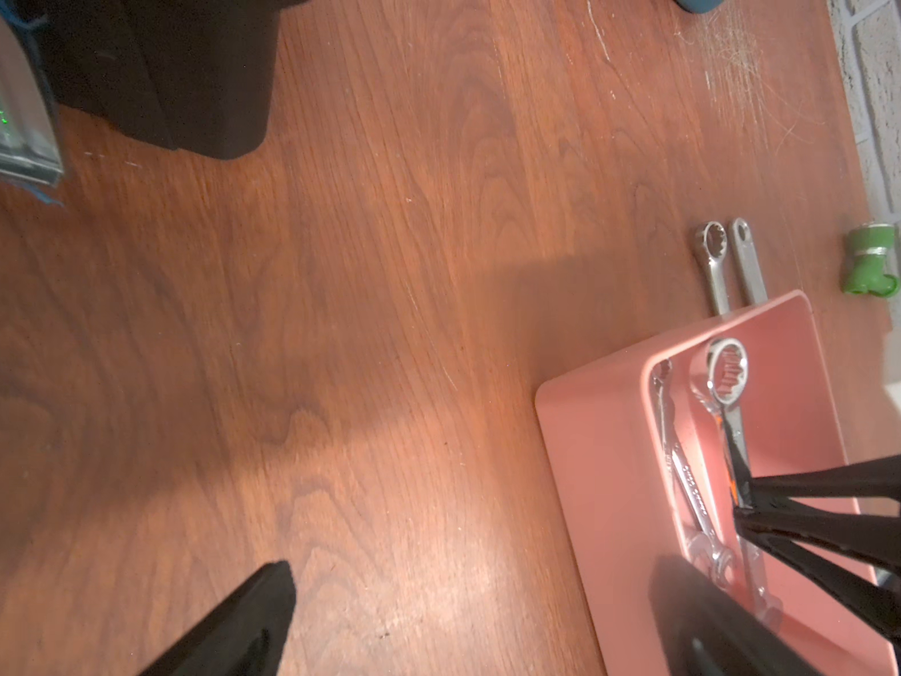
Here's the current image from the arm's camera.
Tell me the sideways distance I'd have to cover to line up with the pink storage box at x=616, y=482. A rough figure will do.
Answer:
Right 6 centimetres.
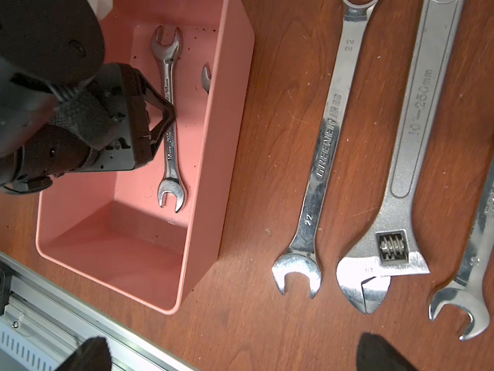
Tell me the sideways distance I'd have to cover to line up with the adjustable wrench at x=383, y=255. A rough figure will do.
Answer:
Right 11 centimetres.
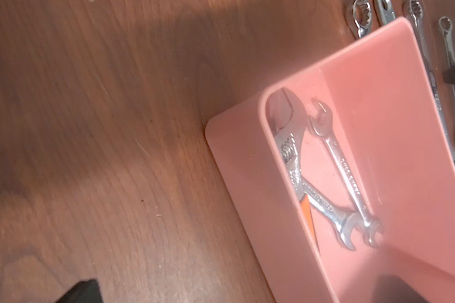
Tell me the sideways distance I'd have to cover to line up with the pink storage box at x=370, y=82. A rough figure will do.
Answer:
Right 11 centimetres.
